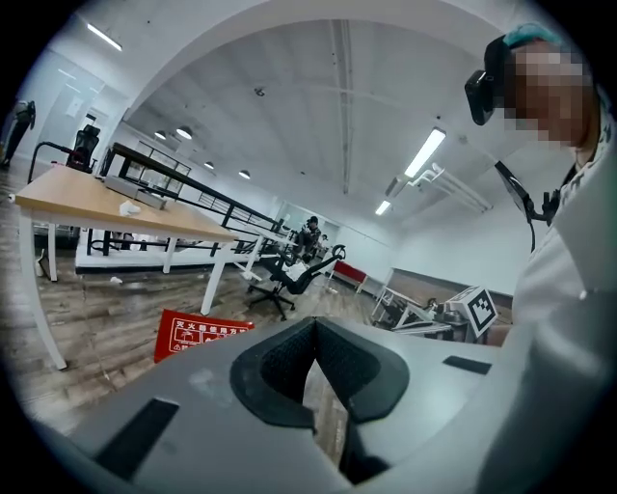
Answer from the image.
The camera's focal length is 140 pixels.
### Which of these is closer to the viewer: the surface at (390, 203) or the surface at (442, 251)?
The surface at (442, 251), by the look of it.

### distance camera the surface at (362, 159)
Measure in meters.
I'd estimate 3.34 m.

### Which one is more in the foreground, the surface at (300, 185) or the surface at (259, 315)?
The surface at (259, 315).

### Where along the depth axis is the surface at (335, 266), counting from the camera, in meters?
Close to 5.21 m.

